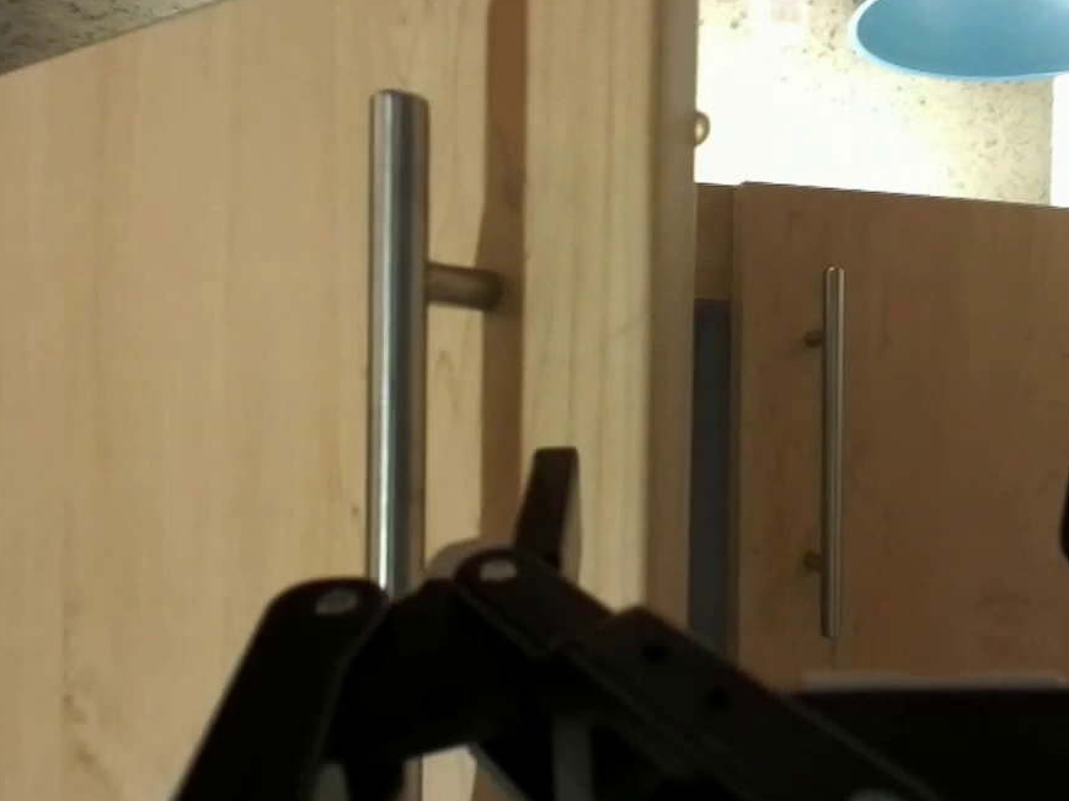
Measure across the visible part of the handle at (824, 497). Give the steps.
Physical size: about 20.2 cm
Edge pixels: (824, 635), (825, 270)
Apparent size = sqrt((825 - 824)^2 + (635 - 270)^2) = 365 px
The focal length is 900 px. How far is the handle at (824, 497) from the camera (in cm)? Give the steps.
Depth = focal length * physical size / apparent size = 900 * 20.2 / 365 = 49.8 cm
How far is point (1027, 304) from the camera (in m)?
0.564
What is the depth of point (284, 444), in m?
0.257
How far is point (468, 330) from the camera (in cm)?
22.0
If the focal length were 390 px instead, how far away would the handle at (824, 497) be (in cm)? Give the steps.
Depth = focal length * physical size / apparent size = 390 * 20.2 / 365 = 21.6 cm
